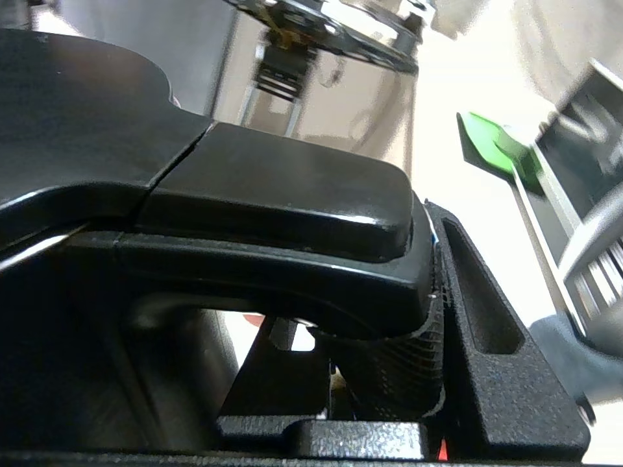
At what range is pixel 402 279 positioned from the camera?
0.210 ft

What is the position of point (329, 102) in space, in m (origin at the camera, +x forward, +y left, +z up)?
(1.572, -0.070, 0.491)

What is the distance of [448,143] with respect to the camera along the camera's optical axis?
937 mm

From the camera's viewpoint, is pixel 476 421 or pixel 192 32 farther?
pixel 192 32

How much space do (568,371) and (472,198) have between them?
1.283ft

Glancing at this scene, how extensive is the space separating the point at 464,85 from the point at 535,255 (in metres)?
0.775

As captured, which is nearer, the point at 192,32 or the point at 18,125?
the point at 18,125

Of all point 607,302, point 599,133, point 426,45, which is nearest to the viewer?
point 607,302

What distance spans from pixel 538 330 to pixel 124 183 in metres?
0.566

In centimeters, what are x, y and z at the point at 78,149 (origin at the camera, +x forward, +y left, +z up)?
(7.0, 3.7, 1.3)

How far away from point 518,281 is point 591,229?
0.134m

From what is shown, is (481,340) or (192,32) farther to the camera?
(192,32)

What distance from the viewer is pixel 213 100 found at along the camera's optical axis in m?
1.662

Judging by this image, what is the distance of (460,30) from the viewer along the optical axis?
5.609 feet

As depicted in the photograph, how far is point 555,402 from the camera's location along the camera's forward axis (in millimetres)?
61

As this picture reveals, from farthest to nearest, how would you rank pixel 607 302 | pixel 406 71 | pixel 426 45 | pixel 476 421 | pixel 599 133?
pixel 426 45, pixel 406 71, pixel 599 133, pixel 607 302, pixel 476 421

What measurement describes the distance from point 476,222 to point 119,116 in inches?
28.71

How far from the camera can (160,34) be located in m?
1.416

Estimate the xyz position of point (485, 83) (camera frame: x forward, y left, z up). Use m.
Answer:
(1.382, -0.594, 0.512)

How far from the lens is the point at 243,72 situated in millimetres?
1572

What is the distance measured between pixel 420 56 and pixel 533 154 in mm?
667

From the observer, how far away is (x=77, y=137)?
0.072 m

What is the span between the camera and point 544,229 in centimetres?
71.1
